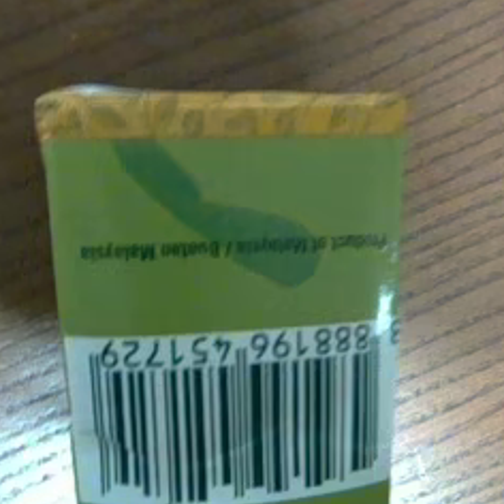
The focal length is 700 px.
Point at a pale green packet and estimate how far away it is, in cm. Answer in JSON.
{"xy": [225, 191], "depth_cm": 6.8}
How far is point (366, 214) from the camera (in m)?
0.071
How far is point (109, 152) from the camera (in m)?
0.066
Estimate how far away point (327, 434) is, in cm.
7.4
